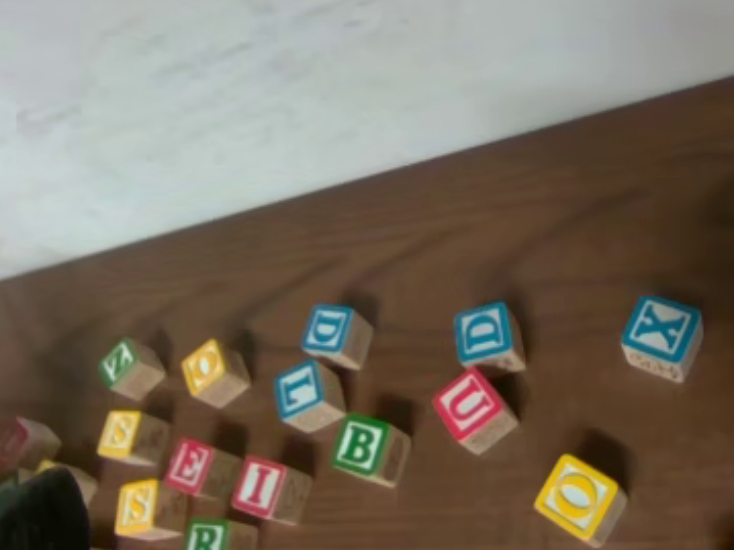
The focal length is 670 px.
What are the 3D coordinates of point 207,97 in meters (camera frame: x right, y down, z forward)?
(-0.104, -0.117, 0.440)

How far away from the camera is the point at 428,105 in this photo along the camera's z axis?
43.6 centimetres

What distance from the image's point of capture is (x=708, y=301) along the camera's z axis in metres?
0.342

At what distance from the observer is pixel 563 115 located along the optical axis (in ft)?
1.433

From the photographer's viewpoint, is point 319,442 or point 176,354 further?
point 176,354

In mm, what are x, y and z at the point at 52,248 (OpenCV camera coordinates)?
(-284, -24, 614)

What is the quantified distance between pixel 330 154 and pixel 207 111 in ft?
0.293

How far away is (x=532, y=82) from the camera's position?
414mm

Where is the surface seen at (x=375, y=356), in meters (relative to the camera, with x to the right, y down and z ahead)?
(0.006, 0.052, 0.425)

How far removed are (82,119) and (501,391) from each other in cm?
33.4

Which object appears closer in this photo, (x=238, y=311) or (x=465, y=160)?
(x=465, y=160)

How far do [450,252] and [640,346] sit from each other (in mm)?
149

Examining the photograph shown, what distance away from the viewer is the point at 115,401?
517mm

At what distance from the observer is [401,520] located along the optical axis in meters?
0.368

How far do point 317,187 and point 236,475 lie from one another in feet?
0.718

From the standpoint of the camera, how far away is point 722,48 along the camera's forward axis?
382 millimetres

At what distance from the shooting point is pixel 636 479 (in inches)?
12.60

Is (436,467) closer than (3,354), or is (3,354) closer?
(436,467)

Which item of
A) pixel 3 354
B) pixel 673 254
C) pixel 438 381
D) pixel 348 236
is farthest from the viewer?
pixel 3 354

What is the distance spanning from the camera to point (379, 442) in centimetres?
36.2

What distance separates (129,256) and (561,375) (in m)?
0.394

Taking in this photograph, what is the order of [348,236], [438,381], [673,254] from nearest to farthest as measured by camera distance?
[673,254] → [438,381] → [348,236]
